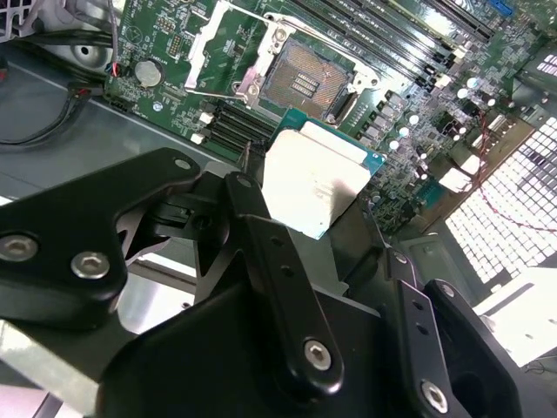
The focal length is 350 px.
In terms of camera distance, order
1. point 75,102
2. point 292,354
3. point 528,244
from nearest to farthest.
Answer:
point 292,354
point 528,244
point 75,102

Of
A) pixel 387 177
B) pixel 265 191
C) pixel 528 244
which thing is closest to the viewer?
pixel 265 191

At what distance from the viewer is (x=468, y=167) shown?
28.6cm

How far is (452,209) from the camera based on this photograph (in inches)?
11.90

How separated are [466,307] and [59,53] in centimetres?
33.6

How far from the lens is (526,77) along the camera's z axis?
0.266m

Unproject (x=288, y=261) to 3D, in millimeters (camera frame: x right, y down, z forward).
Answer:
(3, 14, 84)

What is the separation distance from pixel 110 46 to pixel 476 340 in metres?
0.305

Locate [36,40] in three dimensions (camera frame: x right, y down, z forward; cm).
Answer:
(-19.1, -13.1, 27.0)

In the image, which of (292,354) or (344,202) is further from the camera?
(344,202)

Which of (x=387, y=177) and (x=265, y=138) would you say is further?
(x=387, y=177)

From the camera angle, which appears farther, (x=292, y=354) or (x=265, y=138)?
(x=265, y=138)

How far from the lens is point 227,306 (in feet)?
0.243

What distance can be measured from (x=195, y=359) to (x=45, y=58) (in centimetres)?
32.0

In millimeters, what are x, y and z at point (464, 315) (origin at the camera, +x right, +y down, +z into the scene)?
(58, 34, 105)

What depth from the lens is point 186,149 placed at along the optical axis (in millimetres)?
298

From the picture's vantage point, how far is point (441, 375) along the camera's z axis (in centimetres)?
7.4

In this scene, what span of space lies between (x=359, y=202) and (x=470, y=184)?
0.626 ft

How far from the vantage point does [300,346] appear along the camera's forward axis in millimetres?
63

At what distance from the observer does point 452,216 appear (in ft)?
0.986

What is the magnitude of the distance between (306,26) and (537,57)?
0.176 metres

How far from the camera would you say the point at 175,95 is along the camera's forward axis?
0.283 m

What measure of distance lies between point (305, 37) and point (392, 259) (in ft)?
0.647
